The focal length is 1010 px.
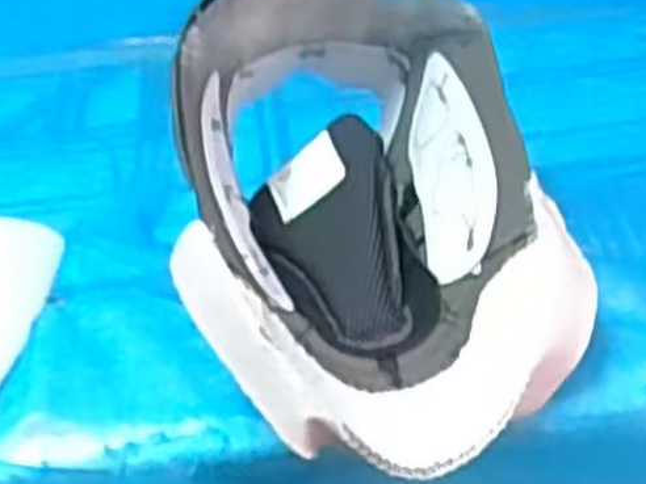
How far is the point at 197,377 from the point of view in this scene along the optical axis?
0.494 m

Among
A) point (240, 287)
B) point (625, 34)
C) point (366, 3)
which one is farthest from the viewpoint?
point (625, 34)

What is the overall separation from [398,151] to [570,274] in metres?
0.158

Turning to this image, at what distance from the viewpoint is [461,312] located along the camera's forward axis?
466mm

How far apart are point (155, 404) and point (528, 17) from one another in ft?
1.734

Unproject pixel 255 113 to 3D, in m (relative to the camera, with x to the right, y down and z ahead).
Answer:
(-0.049, -0.094, 0.756)

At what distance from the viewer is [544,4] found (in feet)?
2.935

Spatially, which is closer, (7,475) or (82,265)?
(7,475)

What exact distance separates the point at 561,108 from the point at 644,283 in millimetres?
221

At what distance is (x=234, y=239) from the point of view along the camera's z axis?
0.452 meters

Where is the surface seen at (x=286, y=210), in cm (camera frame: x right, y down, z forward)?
(-2.0, -1.7, 56.6)

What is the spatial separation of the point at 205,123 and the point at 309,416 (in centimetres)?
17.4

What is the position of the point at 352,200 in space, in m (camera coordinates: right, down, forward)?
(0.016, -0.022, 0.539)

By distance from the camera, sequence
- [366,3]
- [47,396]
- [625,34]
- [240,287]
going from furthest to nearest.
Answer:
1. [625,34]
2. [366,3]
3. [47,396]
4. [240,287]

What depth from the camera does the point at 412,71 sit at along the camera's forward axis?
1.901 ft

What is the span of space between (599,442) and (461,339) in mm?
81

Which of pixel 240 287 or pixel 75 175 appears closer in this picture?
pixel 240 287

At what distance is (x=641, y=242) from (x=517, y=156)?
0.120 meters

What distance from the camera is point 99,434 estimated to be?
1.519ft

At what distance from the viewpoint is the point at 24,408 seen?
1.581ft

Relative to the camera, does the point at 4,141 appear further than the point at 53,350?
Yes

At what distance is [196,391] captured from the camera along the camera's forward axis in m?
0.485

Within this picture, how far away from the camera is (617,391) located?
0.453 m
